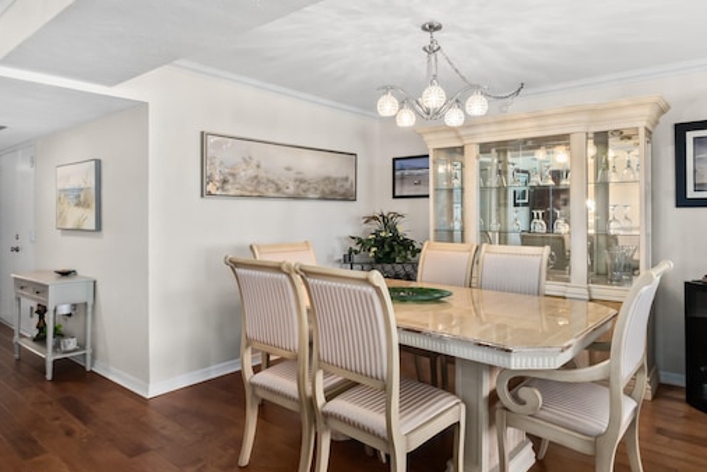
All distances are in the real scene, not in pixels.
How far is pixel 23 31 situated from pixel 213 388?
246 centimetres

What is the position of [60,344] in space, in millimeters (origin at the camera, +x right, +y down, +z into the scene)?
(-2327, 859, 3938)

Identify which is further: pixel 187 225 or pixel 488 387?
pixel 187 225

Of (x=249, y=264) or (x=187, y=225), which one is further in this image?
(x=187, y=225)

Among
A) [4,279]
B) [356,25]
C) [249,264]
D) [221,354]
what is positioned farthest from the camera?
[4,279]

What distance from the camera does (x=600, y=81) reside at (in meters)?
3.62

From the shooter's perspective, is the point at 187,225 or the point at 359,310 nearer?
the point at 359,310

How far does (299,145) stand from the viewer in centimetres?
431

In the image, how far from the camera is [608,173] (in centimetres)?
339

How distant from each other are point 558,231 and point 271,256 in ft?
7.34

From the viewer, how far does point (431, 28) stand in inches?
105

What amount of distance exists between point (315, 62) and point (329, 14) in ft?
2.67

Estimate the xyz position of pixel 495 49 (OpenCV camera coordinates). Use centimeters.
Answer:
(94, -124, 302)

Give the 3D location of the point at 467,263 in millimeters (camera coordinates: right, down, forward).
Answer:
(805, 190, 3265)

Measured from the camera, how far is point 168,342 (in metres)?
3.48

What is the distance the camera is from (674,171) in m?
3.33

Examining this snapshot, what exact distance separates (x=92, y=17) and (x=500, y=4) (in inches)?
76.4

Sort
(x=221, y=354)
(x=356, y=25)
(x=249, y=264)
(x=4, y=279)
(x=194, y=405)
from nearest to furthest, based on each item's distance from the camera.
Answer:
(x=249, y=264) < (x=356, y=25) < (x=194, y=405) < (x=221, y=354) < (x=4, y=279)

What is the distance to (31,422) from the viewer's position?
9.83 ft

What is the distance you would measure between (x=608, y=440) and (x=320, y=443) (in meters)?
1.13

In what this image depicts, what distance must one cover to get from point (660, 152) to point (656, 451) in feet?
7.05

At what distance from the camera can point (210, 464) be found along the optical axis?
245 cm

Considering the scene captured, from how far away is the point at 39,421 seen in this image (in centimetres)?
301
